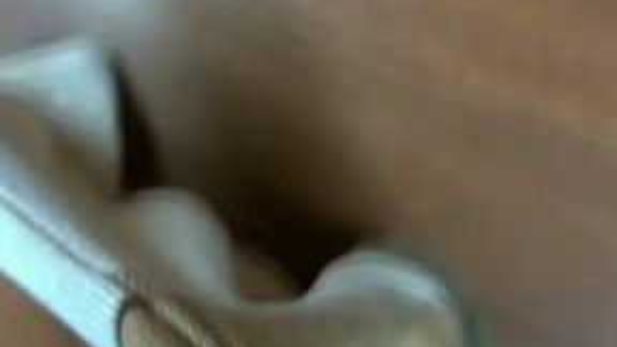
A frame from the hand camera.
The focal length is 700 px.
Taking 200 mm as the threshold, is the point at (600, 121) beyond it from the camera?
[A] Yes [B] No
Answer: A
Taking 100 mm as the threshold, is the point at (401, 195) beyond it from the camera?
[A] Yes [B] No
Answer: A
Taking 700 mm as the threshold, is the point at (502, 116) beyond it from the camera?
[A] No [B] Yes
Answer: A
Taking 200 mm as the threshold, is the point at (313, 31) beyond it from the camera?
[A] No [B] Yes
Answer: B
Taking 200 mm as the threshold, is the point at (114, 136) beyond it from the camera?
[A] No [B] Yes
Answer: B
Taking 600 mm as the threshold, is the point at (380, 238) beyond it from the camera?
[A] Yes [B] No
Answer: B
